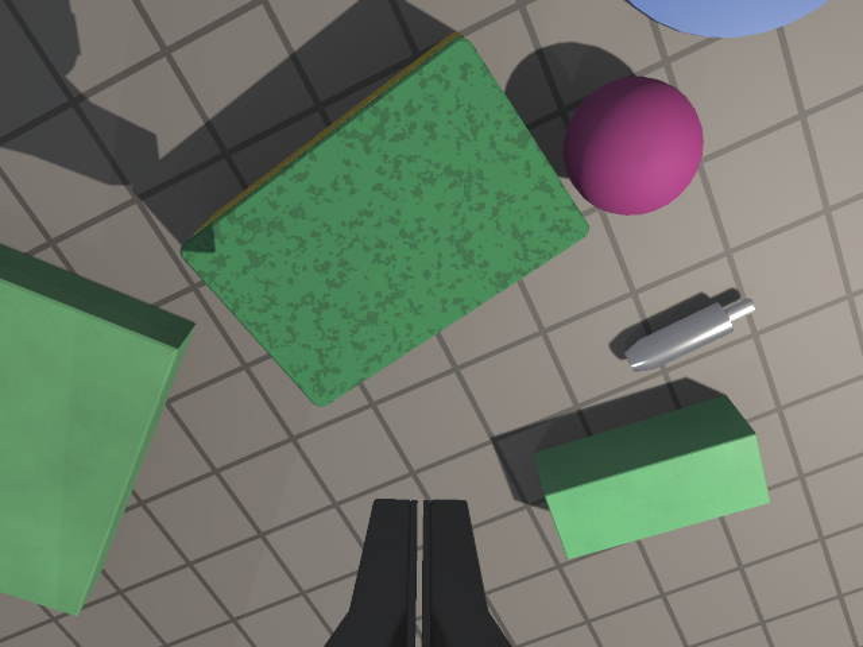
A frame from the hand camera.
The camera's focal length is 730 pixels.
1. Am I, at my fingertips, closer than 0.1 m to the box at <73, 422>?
no
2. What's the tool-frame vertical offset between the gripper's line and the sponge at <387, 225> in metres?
up 0.034 m
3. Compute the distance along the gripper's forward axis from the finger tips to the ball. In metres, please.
0.098 m
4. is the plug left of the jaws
no
